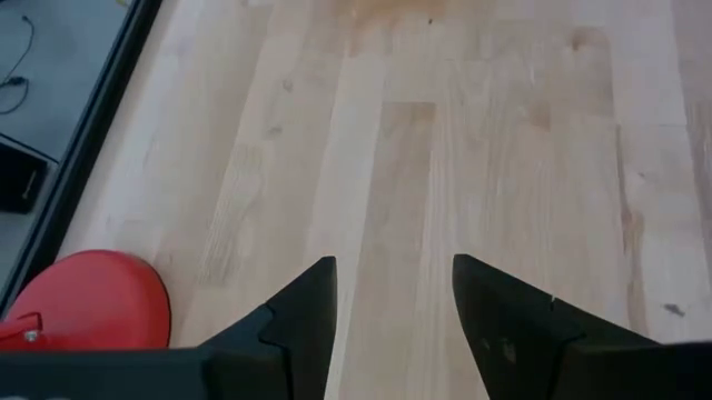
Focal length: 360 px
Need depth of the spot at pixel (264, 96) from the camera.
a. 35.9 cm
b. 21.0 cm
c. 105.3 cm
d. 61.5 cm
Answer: a.
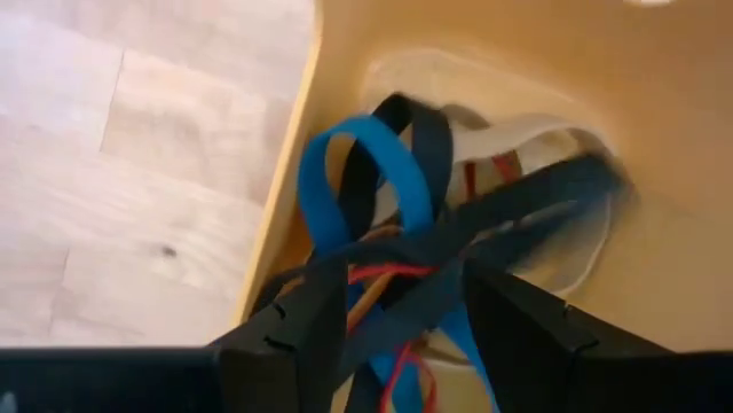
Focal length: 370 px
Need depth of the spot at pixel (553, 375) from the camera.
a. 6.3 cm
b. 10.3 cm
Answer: a.
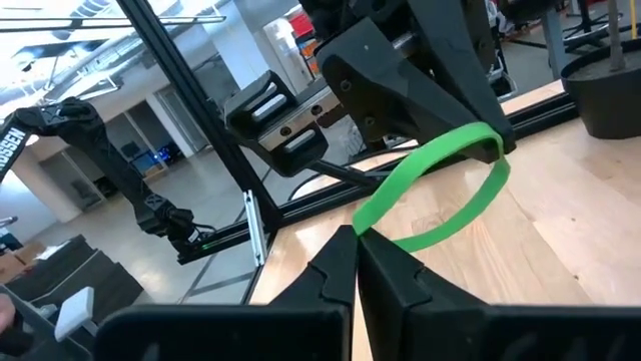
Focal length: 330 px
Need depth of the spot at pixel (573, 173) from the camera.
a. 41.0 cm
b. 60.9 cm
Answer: a.
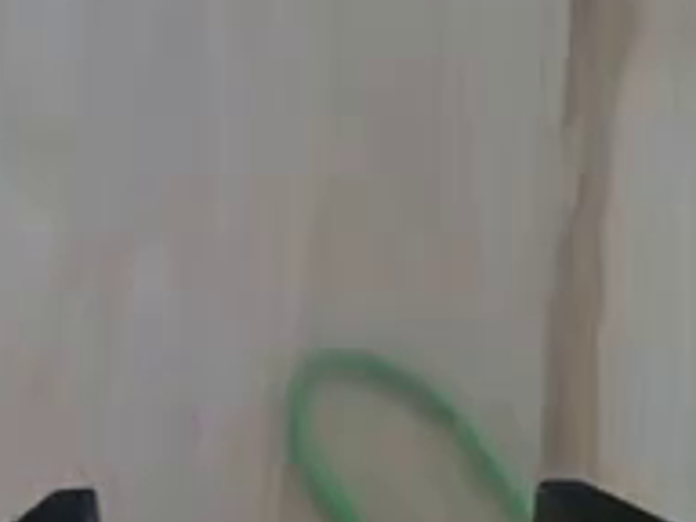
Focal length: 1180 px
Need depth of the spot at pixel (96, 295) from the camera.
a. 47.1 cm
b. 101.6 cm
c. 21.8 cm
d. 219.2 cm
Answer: c.
